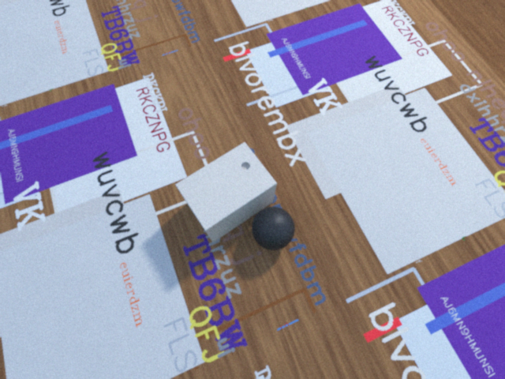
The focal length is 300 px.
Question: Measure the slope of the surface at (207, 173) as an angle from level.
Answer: Roughly 0°

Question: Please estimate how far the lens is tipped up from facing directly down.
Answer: Roughly 21°

